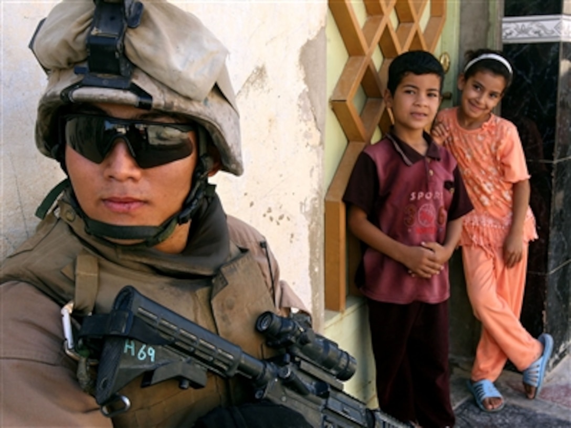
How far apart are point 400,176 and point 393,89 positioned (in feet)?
1.40

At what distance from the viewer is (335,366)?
1601 millimetres

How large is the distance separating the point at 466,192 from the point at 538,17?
1083 mm

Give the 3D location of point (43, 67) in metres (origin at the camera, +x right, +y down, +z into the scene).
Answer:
(-0.48, -0.29, 1.34)

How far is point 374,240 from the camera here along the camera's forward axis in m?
3.00

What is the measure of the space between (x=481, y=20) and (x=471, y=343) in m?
1.87

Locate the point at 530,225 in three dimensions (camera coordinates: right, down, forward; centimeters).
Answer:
(130, 6, 356)

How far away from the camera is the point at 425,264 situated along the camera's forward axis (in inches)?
117

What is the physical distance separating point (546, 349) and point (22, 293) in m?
3.14

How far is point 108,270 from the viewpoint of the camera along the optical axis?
1.29 metres

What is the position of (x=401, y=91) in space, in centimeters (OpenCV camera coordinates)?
(53, -56, 305)

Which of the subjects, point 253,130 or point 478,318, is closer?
point 253,130

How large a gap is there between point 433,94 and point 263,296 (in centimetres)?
181

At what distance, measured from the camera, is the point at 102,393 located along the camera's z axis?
3.53 feet

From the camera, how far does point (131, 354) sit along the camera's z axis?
1.11 metres

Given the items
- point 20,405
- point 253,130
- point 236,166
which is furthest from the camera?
point 253,130

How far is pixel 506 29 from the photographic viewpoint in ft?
12.0

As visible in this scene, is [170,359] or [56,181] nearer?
[170,359]

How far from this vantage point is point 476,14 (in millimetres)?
3818

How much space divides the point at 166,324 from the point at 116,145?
34 centimetres

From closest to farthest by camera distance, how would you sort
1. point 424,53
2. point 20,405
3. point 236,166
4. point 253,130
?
point 20,405, point 236,166, point 253,130, point 424,53

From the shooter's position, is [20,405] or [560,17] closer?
[20,405]

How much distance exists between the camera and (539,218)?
12.1 ft
